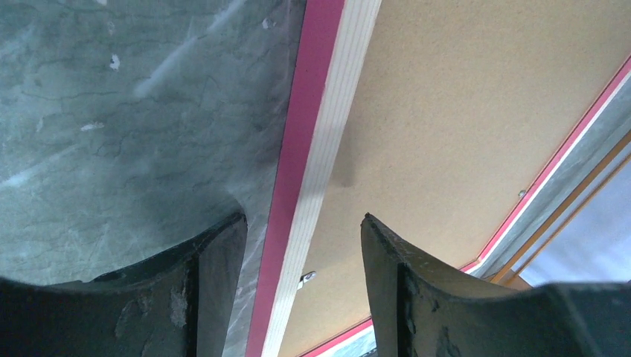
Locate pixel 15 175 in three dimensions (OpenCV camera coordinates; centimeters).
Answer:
(-8.5, -0.1, 9.1)

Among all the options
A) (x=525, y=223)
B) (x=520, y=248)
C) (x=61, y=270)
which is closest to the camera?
(x=61, y=270)

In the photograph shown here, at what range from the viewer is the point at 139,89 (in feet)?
0.310

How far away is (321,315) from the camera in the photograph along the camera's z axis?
24.9 cm

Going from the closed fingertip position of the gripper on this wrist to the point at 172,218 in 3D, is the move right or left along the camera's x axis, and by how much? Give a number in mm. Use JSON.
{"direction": "left", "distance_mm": 52}

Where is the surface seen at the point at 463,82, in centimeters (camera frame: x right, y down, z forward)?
(8.0, -5.2, 17.1)

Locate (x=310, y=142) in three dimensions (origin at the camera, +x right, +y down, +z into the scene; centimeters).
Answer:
(-0.1, -1.4, 11.9)

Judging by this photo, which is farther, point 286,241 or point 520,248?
point 520,248

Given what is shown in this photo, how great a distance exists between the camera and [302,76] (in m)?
0.116

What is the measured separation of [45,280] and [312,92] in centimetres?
11.8

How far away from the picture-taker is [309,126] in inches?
4.65

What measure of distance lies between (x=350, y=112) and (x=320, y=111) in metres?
0.028

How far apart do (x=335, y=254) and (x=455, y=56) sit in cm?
13.0

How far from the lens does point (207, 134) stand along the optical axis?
116 mm

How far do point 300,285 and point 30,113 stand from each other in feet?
0.522

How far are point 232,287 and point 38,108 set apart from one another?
84 mm

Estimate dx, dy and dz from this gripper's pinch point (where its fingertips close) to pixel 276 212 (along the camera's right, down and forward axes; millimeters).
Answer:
(-12, -2, 4)

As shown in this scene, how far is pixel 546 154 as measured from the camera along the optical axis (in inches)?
12.54

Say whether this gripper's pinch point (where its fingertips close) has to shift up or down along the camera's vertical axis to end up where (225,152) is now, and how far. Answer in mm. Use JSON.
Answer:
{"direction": "up", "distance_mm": 28}

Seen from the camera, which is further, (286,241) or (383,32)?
(286,241)

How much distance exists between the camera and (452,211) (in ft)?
0.881

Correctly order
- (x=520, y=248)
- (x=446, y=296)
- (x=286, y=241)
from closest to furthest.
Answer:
(x=446, y=296), (x=286, y=241), (x=520, y=248)

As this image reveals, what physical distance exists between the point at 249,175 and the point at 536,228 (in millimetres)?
591

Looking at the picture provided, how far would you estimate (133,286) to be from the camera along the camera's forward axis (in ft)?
0.207

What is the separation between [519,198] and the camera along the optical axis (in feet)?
1.182

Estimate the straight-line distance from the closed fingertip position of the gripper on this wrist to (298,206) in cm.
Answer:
1.3

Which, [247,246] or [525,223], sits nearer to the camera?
[247,246]
